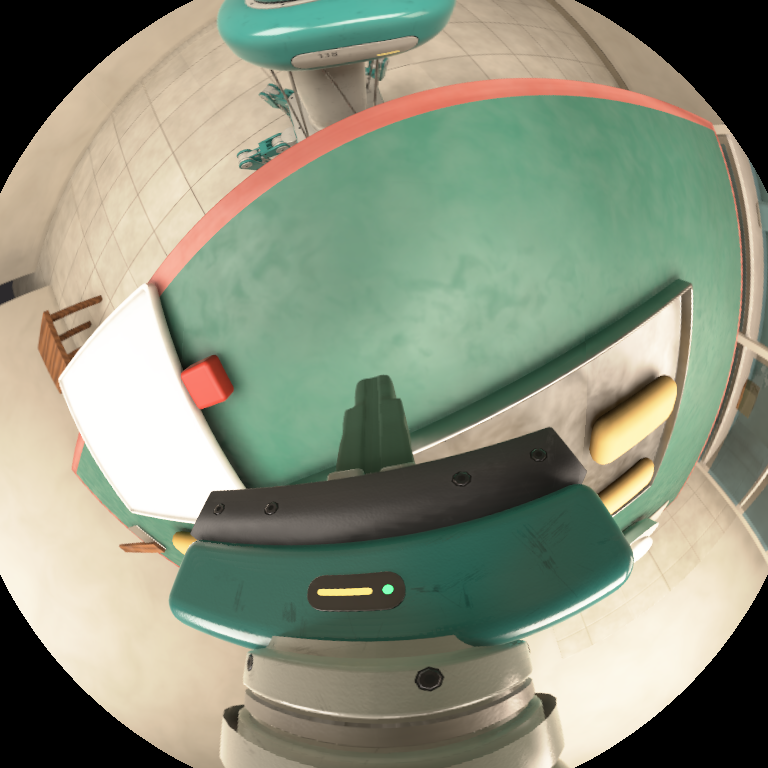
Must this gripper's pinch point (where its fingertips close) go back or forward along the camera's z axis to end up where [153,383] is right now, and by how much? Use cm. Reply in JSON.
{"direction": "forward", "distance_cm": 8.5}

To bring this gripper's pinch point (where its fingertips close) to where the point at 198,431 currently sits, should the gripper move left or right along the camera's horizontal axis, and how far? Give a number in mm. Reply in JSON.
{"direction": "left", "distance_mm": 227}

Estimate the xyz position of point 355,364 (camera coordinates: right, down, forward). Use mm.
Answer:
(-29, -20, 259)

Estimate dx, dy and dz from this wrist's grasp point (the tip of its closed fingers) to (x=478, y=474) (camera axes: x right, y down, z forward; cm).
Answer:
(2.7, 1.7, -9.7)

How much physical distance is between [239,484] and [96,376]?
323mm

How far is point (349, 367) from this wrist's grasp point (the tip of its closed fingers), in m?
0.114

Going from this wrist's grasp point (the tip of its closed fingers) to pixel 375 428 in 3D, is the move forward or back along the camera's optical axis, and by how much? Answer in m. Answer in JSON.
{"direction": "back", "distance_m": 0.048}

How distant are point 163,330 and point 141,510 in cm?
49.3

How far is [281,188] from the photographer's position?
0.573 feet

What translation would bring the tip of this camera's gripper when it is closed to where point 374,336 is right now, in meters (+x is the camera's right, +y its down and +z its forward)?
(-0.005, -0.050, 0.094)

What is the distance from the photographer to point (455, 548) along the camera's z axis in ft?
0.134

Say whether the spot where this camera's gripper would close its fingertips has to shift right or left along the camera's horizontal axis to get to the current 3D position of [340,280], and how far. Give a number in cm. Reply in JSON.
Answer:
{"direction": "left", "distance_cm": 3.5}

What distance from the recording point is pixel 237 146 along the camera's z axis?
65.7cm

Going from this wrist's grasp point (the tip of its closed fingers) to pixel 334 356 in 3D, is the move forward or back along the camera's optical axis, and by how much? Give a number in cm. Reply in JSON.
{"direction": "forward", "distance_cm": 10.1}

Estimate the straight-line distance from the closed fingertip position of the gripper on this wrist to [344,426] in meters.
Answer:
0.046

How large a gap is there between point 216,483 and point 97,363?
0.941ft

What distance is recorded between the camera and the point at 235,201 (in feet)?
0.571

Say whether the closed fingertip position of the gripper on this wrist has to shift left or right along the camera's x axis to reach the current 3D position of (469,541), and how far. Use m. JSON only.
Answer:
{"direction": "right", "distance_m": 0.021}

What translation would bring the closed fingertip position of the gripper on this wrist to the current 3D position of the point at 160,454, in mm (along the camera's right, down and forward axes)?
(-339, 104, 129)

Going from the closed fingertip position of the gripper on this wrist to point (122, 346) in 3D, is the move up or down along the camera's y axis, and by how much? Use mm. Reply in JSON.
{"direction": "up", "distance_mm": 55}
